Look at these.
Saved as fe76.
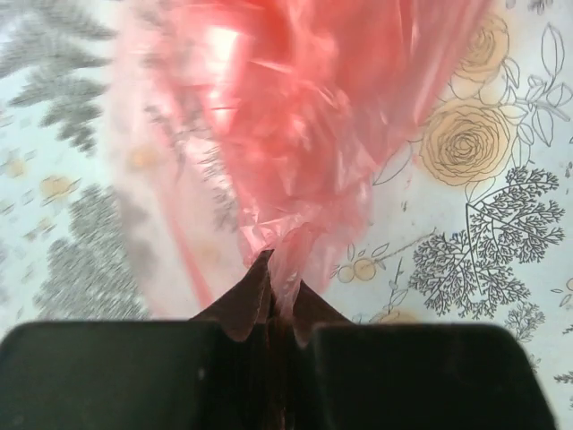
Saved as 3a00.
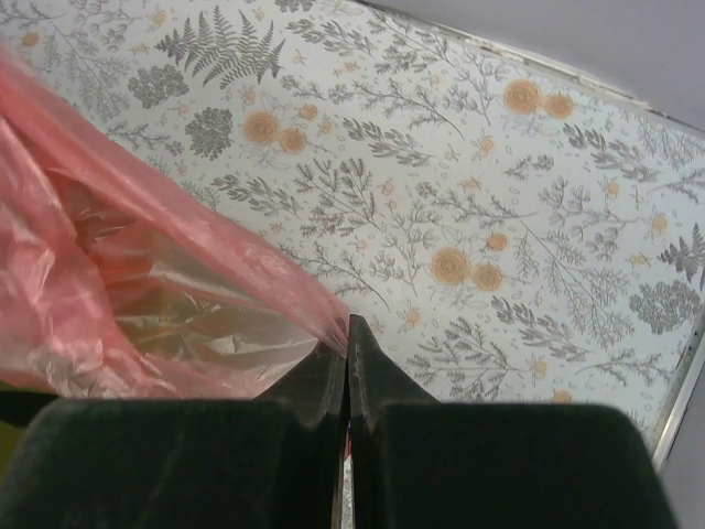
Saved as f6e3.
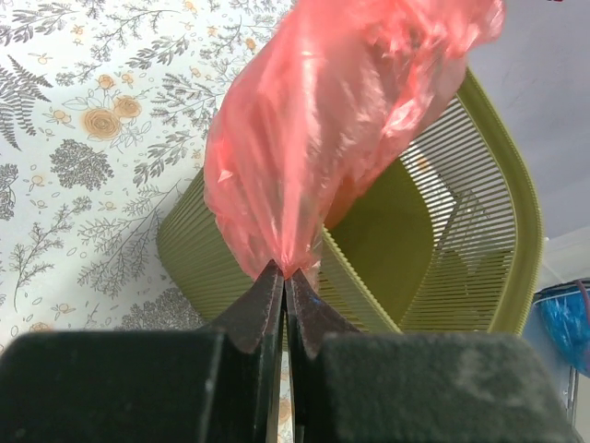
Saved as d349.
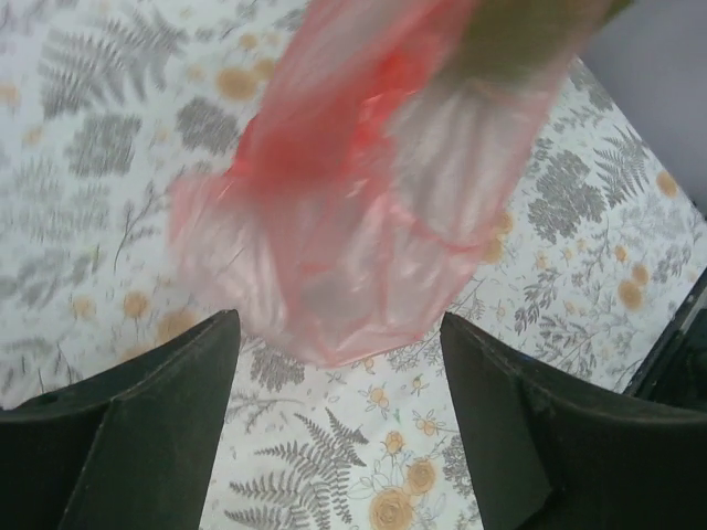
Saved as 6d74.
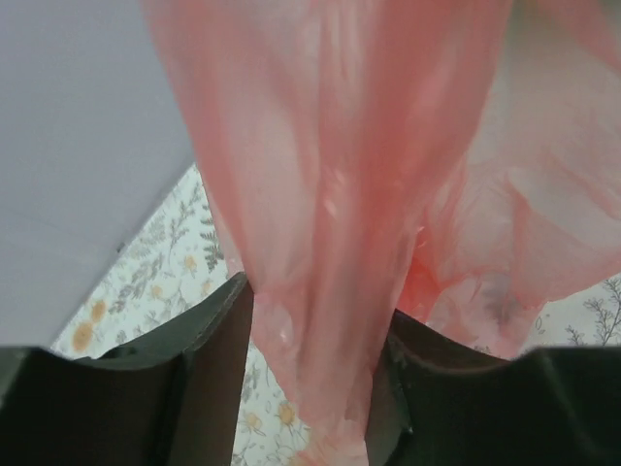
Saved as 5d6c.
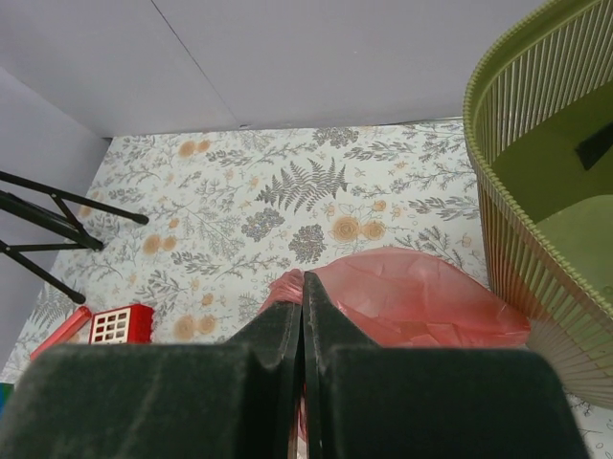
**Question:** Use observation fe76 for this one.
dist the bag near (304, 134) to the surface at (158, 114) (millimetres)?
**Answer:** ~77 millimetres

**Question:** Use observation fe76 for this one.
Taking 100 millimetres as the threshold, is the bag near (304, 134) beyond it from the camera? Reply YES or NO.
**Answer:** YES

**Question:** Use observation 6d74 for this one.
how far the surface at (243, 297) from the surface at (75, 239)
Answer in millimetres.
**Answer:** My estimate is 439 millimetres.

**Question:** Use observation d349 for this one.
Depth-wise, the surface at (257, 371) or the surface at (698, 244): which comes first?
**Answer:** That's the surface at (257, 371).

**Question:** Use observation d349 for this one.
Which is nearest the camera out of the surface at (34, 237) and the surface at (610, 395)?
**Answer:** The surface at (610, 395) is closer to the camera.

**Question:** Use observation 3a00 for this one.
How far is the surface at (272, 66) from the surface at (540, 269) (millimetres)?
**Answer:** Around 375 millimetres, point to point.

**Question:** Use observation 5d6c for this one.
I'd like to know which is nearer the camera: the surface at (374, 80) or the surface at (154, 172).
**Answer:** The surface at (374, 80) sits closer.

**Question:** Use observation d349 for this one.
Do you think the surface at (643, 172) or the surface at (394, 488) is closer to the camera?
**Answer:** It's the surface at (394, 488).

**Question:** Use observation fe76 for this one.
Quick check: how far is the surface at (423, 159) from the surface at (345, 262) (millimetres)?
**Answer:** Estimated: 65 millimetres.

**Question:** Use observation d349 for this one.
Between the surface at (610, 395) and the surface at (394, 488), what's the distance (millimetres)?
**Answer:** I'd say 342 millimetres.

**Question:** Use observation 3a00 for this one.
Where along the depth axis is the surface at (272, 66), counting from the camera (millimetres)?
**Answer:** The surface at (272, 66) sits about 499 millimetres away.

